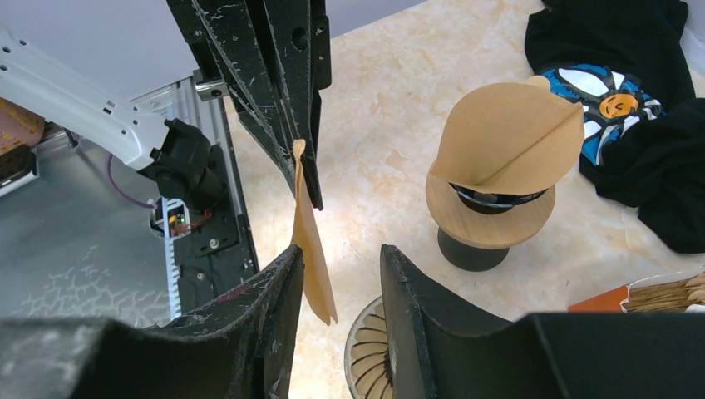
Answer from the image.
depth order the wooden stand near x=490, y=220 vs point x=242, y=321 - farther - the wooden stand near x=490, y=220
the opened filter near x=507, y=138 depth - 310 millimeters
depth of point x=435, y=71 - 624 millimeters
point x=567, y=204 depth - 471 millimeters
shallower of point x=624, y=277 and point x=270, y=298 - point x=270, y=298
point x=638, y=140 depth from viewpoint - 413 millimeters
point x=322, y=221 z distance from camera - 529 millimeters
